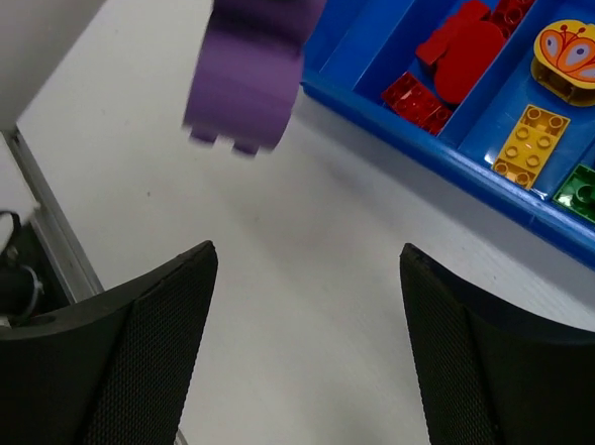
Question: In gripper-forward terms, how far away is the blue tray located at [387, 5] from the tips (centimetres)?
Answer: Approx. 31.8 cm.

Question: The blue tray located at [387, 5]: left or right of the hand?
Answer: Right.

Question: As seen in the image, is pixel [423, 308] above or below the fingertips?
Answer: Below.

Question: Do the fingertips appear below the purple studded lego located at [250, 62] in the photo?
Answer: Yes.

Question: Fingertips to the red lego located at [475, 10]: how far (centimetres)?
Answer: Approx. 27.4 cm.

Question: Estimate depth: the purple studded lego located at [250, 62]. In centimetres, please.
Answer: Approx. 12.3 cm.

